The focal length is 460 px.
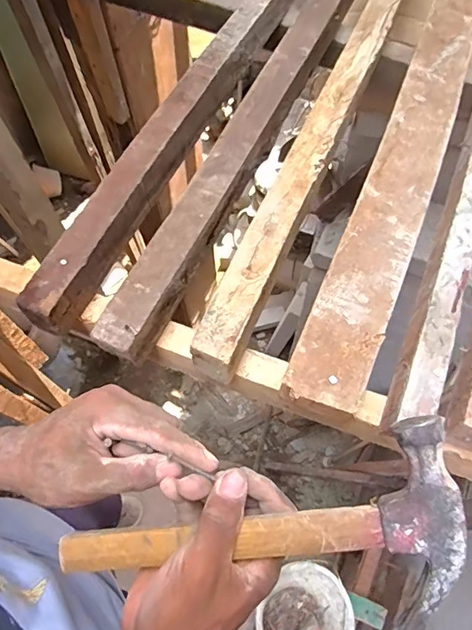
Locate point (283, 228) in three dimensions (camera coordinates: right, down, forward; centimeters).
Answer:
(5.0, -9.0, 48.1)

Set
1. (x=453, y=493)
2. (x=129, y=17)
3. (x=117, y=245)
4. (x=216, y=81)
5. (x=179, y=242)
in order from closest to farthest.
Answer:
(x=453, y=493), (x=179, y=242), (x=117, y=245), (x=216, y=81), (x=129, y=17)

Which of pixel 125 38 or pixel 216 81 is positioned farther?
pixel 125 38

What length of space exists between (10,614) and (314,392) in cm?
28.8

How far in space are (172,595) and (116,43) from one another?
1.109 metres

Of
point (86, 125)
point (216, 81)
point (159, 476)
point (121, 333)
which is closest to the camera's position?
point (159, 476)

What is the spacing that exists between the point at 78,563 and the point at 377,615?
1200 millimetres

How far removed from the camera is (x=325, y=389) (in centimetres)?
41.9

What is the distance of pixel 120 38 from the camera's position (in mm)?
1043

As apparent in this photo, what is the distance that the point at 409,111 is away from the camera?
0.584 metres

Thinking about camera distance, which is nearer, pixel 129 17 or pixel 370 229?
pixel 370 229

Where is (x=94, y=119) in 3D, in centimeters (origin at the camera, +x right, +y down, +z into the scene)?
(-51.1, -70.7, 169.6)

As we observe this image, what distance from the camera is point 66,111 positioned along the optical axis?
5.559ft

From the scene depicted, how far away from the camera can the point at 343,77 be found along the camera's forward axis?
59.8 centimetres

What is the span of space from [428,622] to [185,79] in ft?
4.036

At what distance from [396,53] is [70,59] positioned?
45.27 inches

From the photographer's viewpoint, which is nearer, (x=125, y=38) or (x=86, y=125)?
(x=125, y=38)

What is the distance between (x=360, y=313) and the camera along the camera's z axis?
1.494 ft

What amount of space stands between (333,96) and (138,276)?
1.138ft

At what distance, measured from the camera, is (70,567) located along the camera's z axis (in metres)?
0.319

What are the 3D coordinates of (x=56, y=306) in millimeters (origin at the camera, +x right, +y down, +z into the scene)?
(-174, -8, 448)

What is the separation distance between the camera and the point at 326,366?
429 mm

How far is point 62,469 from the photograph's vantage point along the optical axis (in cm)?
30.3
